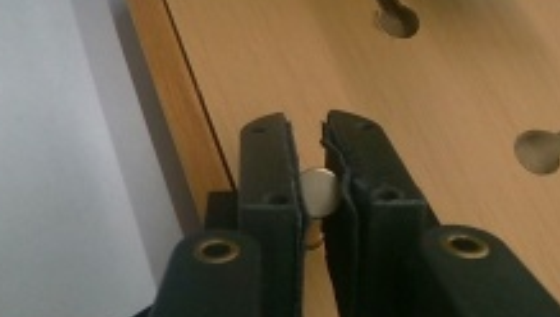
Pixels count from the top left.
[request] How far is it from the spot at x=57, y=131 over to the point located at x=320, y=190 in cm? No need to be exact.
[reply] Best guess: 7 cm.
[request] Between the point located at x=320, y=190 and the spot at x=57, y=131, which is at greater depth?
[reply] My answer is the spot at x=57, y=131.
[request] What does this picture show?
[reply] It shows a dark two-fingered gripper with a small pale object between its fingers, above a light wooden surface.
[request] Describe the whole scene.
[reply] Two dark gripper fingers reach in from the bottom of the view, with a small, pale, rounded object between them. Below them is a light wooden surface with dark, rounded holes or recesses on the right and at the top. A plain pale grey area fills the left side.
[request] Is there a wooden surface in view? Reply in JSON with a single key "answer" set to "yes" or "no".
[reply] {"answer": "yes"}
